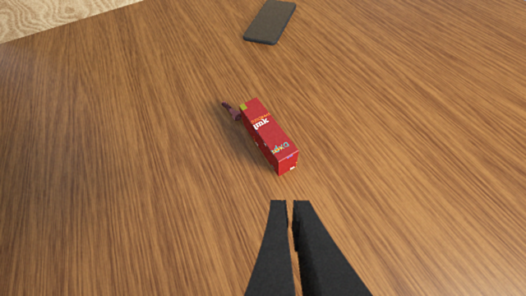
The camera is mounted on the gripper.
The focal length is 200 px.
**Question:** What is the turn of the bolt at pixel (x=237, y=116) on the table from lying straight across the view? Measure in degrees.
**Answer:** 48

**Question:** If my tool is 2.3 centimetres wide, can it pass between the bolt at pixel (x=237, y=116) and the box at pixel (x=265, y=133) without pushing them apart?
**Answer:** nope

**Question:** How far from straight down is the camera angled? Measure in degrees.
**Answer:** 29

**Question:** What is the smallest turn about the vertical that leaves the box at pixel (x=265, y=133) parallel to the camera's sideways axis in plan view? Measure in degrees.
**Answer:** 60

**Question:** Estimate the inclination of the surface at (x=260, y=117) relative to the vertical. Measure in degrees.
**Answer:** 90

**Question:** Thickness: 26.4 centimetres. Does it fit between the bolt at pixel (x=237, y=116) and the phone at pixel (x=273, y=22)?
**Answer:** nope

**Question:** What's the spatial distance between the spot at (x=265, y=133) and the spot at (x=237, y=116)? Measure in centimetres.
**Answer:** 8.0

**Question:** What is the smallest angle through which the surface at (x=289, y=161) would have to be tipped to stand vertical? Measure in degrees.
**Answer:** 0

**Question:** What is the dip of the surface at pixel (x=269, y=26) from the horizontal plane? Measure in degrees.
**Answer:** 0

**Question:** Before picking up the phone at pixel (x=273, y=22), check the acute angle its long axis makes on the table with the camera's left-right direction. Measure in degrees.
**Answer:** 69

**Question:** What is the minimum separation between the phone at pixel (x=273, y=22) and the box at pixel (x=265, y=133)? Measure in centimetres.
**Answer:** 17.9

